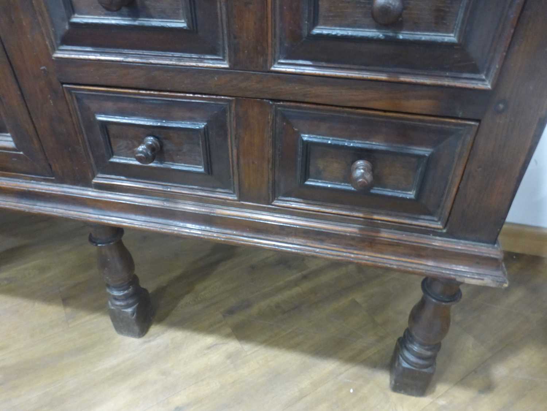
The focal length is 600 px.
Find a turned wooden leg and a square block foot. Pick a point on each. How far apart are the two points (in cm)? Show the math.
Turned wooden leg: at (423, 337), depth ~ 91.6 cm
Square block foot: at (408, 375), depth ~ 96.5 cm
Gap across the image ~ 7.3 cm
Depth gap = 96.5 - 91.6 = 4.9 cm
Distance = sqrt(gap across the image**2 + depth gap**2) = sqrt(7.3**2 + 4.9**2) = 8.8 cm
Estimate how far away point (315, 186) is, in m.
0.799
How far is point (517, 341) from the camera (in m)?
1.089
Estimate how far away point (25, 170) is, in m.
0.896
